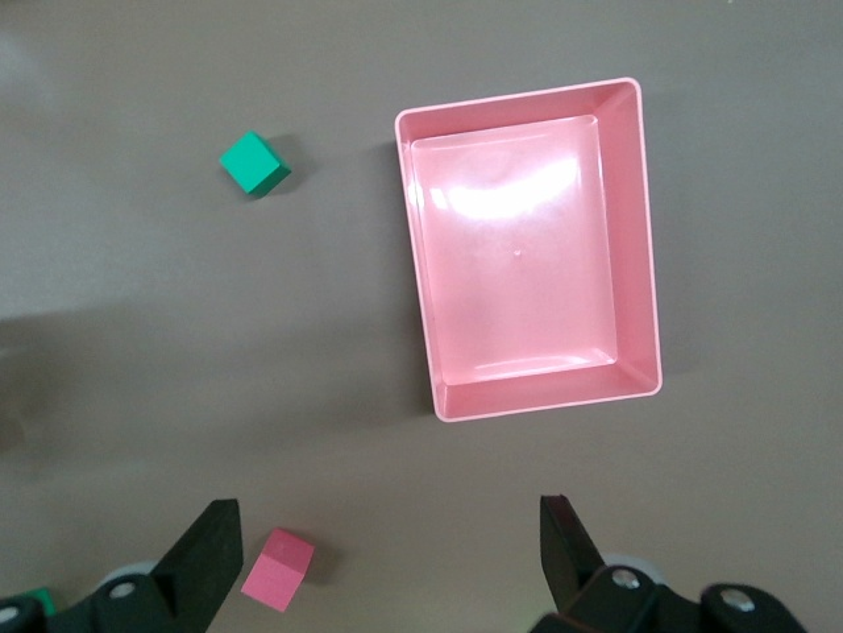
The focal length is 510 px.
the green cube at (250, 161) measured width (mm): 59
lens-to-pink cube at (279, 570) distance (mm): 619
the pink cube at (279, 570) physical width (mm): 58
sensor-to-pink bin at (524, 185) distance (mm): 601
